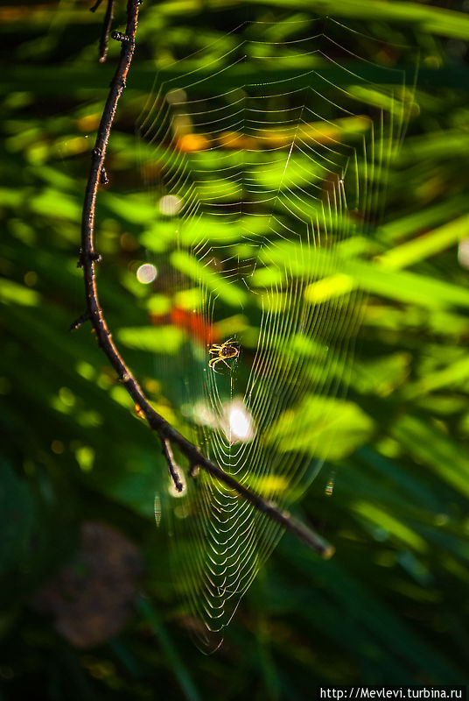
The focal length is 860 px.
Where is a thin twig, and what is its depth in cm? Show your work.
Position in the image: (172, 464)
Opposite edges: (162, 435), (181, 492)
Size in the image = √((181 - 162)² + (492 - 435)²) = 60 px
Actual size ≈ 2.6 cm
Depth = focal length × actual size / size in the image = 860 × 2.6 / 60 = 37.3 cm
